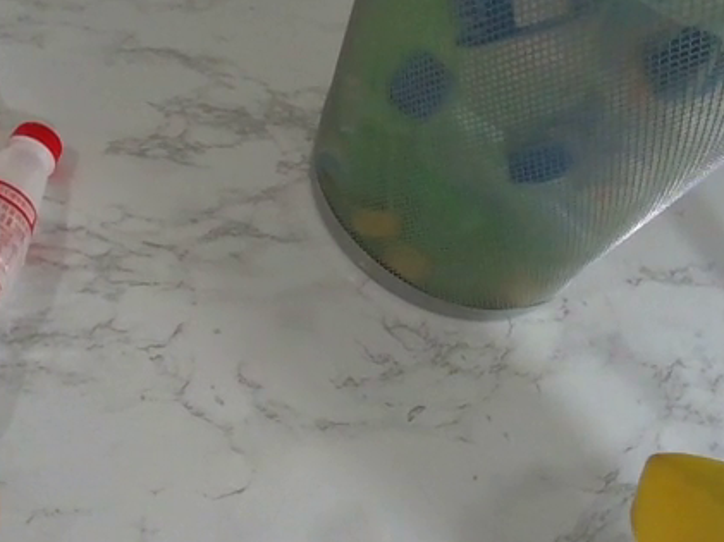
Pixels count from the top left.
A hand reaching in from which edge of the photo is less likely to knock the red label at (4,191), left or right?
right

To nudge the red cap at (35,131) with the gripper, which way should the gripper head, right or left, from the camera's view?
left

